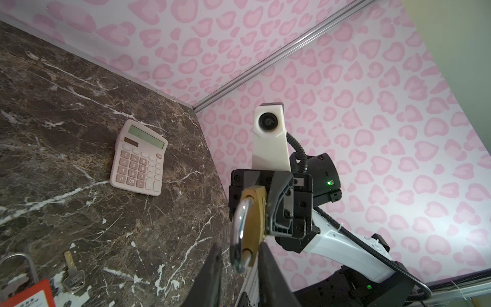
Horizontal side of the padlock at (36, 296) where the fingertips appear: right
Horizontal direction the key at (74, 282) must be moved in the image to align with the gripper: right.
